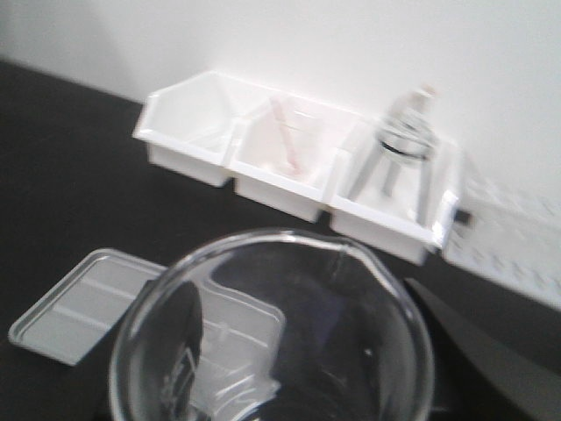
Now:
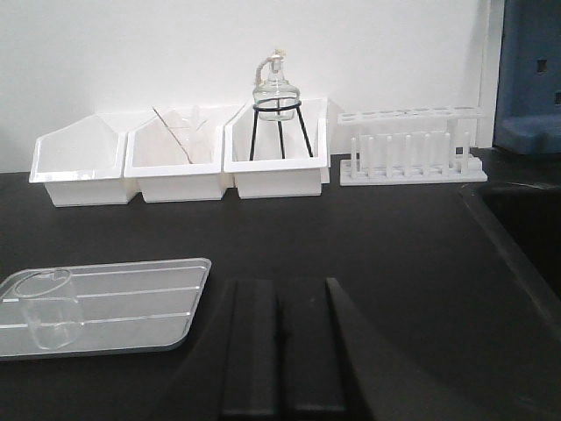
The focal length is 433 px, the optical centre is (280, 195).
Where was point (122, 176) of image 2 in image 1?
[224, 165]
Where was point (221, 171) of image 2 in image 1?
[323, 201]
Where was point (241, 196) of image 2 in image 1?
[333, 227]
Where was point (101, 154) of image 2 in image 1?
[207, 116]
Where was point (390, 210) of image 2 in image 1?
[490, 321]
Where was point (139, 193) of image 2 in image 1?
[233, 179]
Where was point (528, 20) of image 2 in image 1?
out of view
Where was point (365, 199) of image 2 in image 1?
[464, 291]
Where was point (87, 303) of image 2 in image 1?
hidden
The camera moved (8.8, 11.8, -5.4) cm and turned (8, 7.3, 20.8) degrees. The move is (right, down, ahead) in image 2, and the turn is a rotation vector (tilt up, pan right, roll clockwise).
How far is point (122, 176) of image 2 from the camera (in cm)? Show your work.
Same point in image 1: (224, 165)
Lens distortion: small
Corrected for the turn = (224, 165) rotated by (-8, -7.3, -20.8) degrees = (171, 257)
Shift in y = 257 - 176 = 81 px
Pixels from centre = 257 - 195 = 62 px
Depth = (focal length * move down - pixels from centre * move ahead) / shift = (433 * 11.8 - 62 * (-5.4)) / 81 = (5109.4 - (-334.8)) / 81 = 5444.2 / 81 = 67.2 cm
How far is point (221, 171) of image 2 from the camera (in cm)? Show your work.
Same point in image 1: (323, 201)
Lens distortion: small
Corrected for the turn = (323, 201) rotated by (-8, -7.3, -20.8) degrees = (279, 255)
Shift in y = 255 - 171 = 84 px
Pixels from centre = 255 - 195 = 60 px
Depth = (focal length * move down - pixels from centre * move ahead) / shift = (433 * 11.8 - 60 * (-5.4)) / 84 = (5109.4 - (-324)) / 84 = 5433.4 / 84 = 64.7 cm
